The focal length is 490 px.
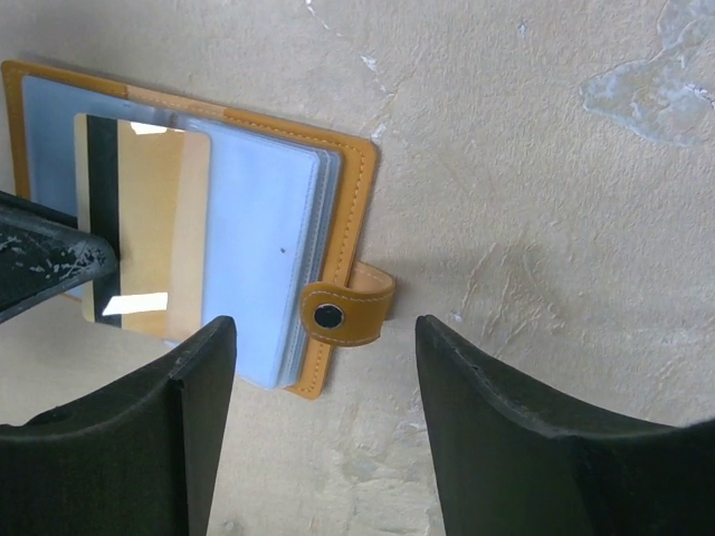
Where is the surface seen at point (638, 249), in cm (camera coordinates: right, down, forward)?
(8.3, -0.5, 14.9)

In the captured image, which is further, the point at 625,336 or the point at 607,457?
the point at 625,336

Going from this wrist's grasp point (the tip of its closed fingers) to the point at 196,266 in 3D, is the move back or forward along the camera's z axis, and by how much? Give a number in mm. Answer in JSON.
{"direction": "forward", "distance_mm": 31}

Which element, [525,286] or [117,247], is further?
[117,247]

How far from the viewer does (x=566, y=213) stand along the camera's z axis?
15.2 cm

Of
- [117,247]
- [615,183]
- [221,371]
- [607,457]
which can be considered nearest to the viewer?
[607,457]

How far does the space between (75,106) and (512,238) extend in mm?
170

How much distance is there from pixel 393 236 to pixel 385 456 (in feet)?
0.30

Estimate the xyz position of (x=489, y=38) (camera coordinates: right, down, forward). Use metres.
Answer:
(0.038, -0.067, 0.145)

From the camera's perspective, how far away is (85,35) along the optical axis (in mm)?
185

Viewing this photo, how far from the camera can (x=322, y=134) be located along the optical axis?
16.6 cm

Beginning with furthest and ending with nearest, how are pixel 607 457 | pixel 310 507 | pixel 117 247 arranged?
pixel 310 507, pixel 117 247, pixel 607 457

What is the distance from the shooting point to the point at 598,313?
0.516 ft

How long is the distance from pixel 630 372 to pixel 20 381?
298 millimetres

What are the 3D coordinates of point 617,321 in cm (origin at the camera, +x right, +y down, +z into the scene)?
(8.1, 1.7, 15.6)

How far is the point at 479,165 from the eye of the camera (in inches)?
6.12

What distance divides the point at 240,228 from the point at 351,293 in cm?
4.5

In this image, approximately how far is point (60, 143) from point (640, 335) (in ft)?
0.73

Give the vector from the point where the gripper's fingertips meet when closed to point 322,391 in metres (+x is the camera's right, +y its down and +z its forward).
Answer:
(-0.004, 0.033, 0.049)

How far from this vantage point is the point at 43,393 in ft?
0.84

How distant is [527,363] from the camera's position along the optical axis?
0.554ft

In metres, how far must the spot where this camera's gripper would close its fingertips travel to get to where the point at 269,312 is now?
0.04

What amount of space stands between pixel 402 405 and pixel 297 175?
97 mm

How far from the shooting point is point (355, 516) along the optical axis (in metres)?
0.21

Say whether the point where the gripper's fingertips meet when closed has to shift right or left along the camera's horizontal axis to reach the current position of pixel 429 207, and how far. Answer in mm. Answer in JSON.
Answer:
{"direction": "right", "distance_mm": 34}

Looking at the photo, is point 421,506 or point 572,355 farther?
point 421,506

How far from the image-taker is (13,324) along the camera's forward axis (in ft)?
0.82
